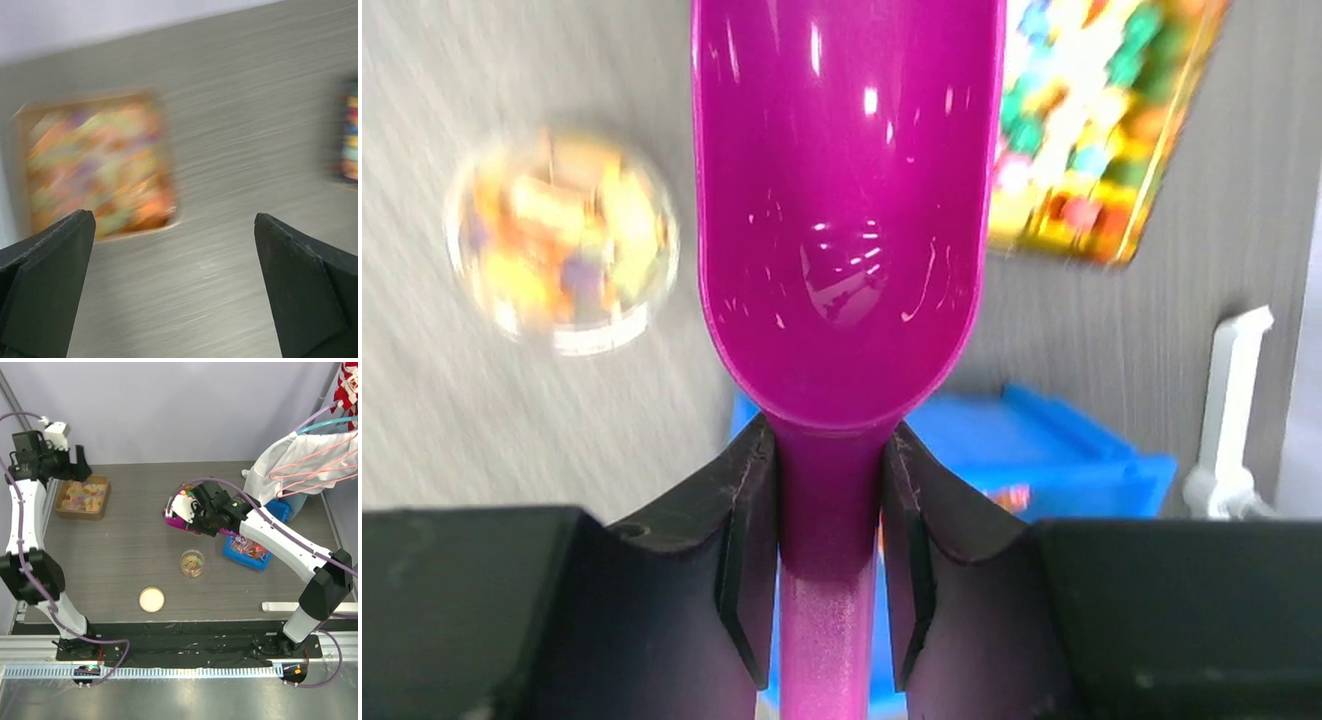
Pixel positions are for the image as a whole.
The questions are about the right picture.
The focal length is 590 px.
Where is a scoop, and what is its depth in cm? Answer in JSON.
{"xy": [842, 224], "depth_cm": 13.8}
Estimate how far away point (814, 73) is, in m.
0.127
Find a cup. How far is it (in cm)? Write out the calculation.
Location: (560, 241)
Edges: (535, 128), (590, 355)
Apparent size = sqrt((590 - 535)**2 + (355 - 128)**2) = 234 px
Real size ~ 10.7 cm
Depth = focal length * real size / apparent size = 590 * 10.7 / 234 = 27.0 cm
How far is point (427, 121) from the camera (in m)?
0.237
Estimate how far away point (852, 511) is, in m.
0.126
